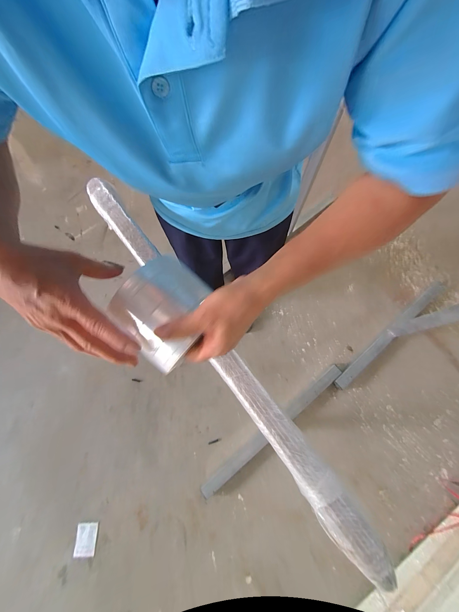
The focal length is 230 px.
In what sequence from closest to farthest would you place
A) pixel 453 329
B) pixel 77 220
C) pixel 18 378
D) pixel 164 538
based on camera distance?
pixel 164 538 < pixel 453 329 < pixel 18 378 < pixel 77 220

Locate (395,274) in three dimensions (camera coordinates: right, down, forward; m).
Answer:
(0.913, -0.171, 1.264)

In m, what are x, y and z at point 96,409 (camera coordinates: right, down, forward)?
(-0.607, 0.471, 1.053)

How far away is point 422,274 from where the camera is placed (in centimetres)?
124.3

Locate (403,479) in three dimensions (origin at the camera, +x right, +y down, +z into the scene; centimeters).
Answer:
(69.0, 68.7, 91.2)

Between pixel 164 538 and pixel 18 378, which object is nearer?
pixel 164 538

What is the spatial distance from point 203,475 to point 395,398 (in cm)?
89.2

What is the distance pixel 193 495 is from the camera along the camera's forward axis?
922 millimetres

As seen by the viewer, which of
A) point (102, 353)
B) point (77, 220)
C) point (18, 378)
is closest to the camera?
point (102, 353)

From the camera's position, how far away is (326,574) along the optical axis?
80.0cm

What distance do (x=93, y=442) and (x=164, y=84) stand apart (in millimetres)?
1256

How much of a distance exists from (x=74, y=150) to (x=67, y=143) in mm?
55

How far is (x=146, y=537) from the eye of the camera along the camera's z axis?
88.3cm

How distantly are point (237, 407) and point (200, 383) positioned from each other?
0.204 meters

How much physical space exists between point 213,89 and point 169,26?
0.149 feet

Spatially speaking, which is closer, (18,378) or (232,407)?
(232,407)

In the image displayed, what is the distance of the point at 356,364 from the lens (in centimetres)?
108.4

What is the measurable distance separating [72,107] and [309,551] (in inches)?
51.51

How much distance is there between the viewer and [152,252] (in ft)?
1.415

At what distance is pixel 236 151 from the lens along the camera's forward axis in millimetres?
203

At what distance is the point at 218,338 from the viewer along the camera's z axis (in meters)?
0.239

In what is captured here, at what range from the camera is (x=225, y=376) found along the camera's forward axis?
1.203ft

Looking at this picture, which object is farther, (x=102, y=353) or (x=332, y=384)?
(x=332, y=384)
